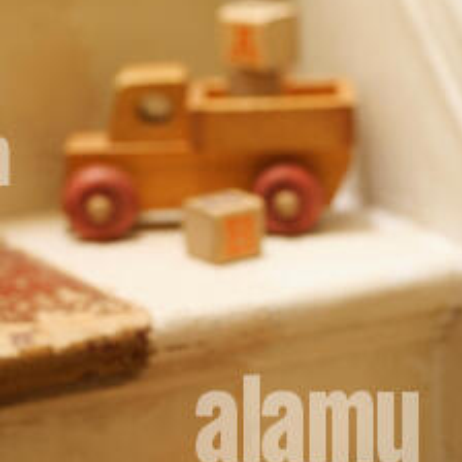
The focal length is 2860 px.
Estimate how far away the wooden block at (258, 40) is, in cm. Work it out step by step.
Endpoints: (220, 35), (297, 35)
Physical size ≈ 4.6 cm
Size in pixels = 297 - 220 = 77 px
Depth = focal length · physical size / size in pixels = 2860 · 4.6 / 77 = 170.9 cm
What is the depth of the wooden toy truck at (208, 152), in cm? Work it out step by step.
Endpoints: (63, 152), (354, 152)
Physical size ≈ 17.5 cm
Size in pixels = 354 - 63 = 291 px
Depth = focal length · physical size / size in pixels = 2860 · 17.5 / 291 = 172.0 cm
